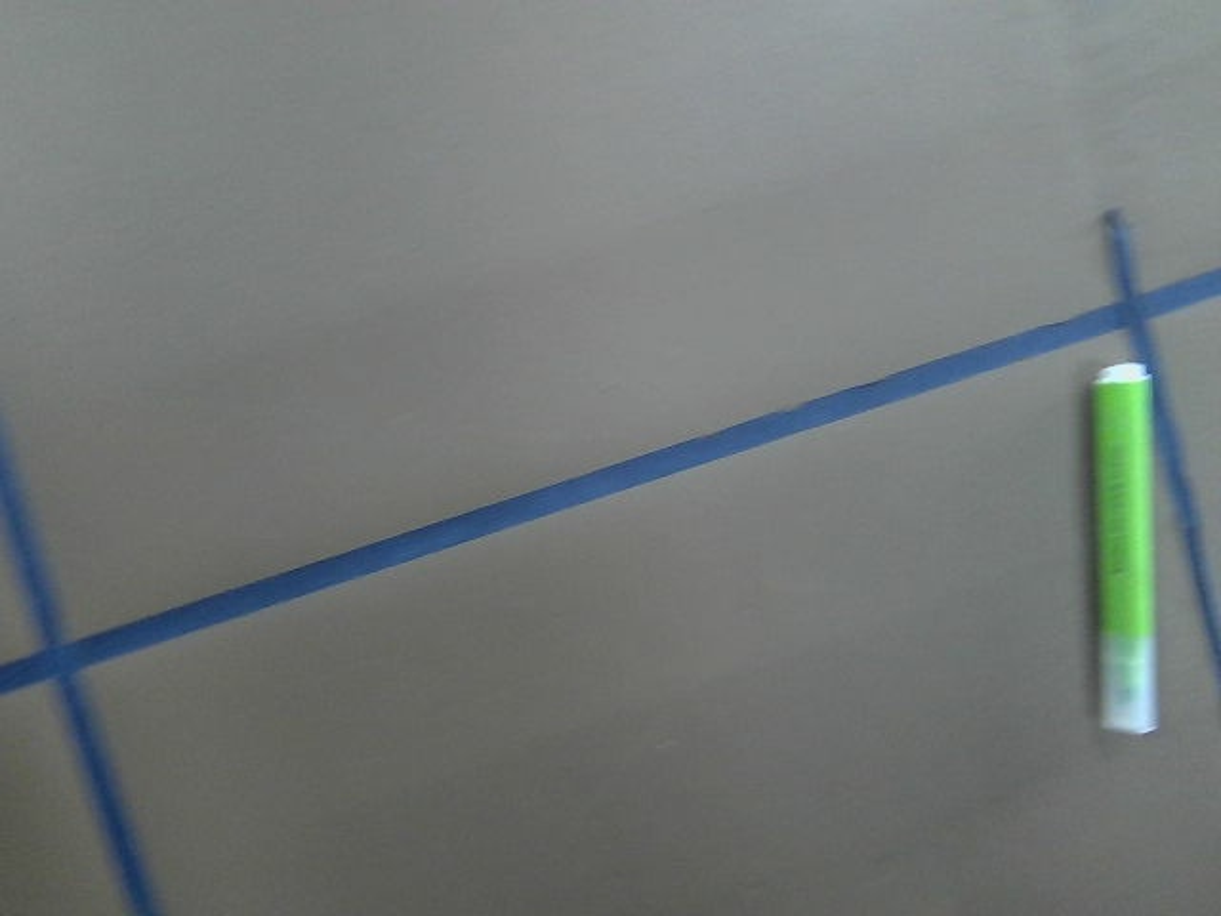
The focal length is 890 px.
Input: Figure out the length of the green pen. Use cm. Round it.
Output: 14 cm
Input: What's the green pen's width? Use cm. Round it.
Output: 2 cm
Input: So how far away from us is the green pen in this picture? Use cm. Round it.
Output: 33 cm
